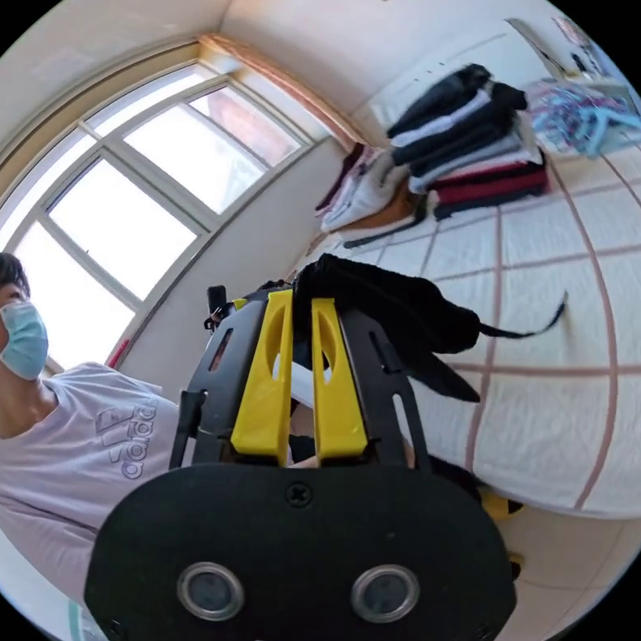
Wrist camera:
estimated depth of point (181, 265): 115 cm
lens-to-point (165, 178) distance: 117 cm
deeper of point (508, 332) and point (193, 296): point (193, 296)
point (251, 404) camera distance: 7 cm
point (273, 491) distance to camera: 4 cm
